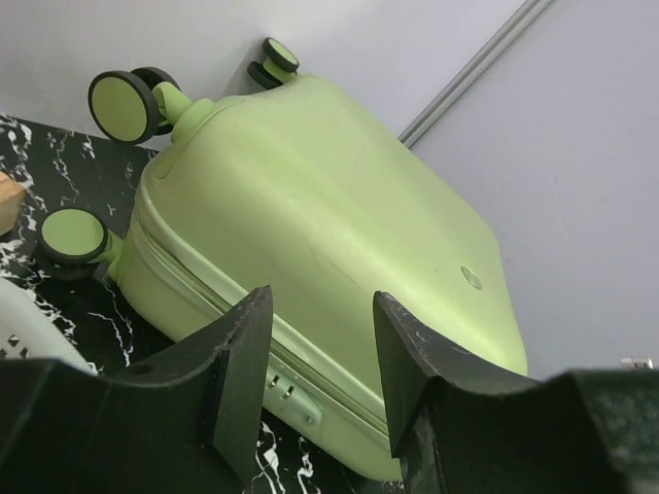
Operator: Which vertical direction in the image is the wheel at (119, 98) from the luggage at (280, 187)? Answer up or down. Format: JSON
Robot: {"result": "up"}
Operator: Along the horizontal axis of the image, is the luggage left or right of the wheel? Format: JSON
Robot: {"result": "right"}
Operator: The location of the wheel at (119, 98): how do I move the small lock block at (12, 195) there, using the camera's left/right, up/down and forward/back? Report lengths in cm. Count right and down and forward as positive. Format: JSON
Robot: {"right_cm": 10.7, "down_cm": -6.8, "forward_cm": -3.3}
